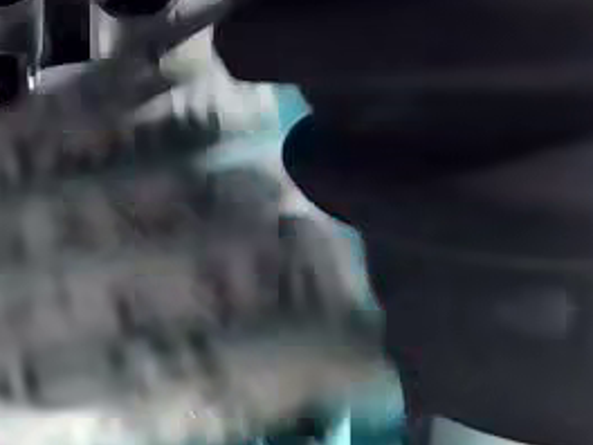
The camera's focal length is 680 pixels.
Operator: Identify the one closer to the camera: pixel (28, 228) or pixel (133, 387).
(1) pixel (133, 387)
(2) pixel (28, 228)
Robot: (1)
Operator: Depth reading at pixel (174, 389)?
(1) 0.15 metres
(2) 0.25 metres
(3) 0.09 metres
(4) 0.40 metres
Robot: (3)
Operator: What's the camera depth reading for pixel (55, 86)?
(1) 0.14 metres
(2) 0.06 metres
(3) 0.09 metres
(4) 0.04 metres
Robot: (1)
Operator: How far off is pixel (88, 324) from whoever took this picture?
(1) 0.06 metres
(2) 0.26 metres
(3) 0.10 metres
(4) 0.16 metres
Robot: (3)
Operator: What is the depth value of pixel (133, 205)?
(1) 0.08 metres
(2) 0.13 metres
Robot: (2)
